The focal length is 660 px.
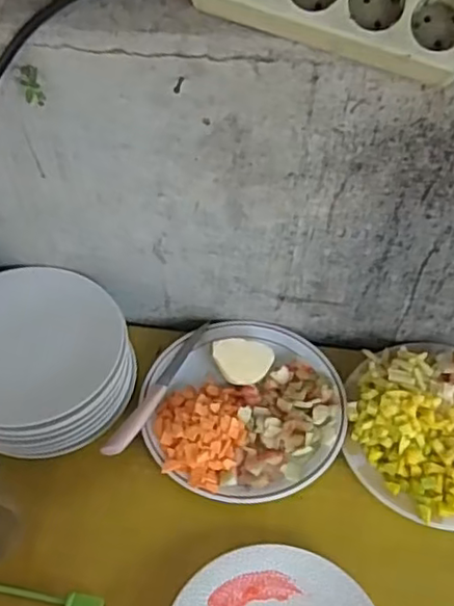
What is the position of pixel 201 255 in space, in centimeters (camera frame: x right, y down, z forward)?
(-2.9, -5.1, 72.3)

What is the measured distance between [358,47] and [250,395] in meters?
0.391

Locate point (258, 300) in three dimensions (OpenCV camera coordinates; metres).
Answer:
(0.036, -0.001, 0.774)

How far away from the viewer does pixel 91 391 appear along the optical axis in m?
0.695

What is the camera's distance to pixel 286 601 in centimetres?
61.4

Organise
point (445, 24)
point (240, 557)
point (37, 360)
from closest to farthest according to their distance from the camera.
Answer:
1. point (445, 24)
2. point (240, 557)
3. point (37, 360)

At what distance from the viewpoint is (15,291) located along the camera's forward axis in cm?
71.5

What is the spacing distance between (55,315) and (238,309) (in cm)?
21.3

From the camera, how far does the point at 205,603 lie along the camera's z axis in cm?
60.2

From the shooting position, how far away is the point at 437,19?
1.581 feet

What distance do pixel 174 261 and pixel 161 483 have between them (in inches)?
9.43

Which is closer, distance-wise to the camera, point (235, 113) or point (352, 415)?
point (235, 113)

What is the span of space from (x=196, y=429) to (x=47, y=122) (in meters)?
0.332

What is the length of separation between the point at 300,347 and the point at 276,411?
0.094m

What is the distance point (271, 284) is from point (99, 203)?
8.36 inches

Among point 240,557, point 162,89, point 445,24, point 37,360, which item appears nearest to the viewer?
point 445,24

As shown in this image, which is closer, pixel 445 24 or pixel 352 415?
pixel 445 24

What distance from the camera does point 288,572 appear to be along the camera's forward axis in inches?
24.54

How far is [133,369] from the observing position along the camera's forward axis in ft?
2.384

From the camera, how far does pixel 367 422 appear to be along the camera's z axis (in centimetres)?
70.8

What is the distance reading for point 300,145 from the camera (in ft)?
1.926

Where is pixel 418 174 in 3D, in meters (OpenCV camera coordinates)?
(0.169, -0.113, 0.602)

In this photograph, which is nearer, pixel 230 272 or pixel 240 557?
pixel 240 557
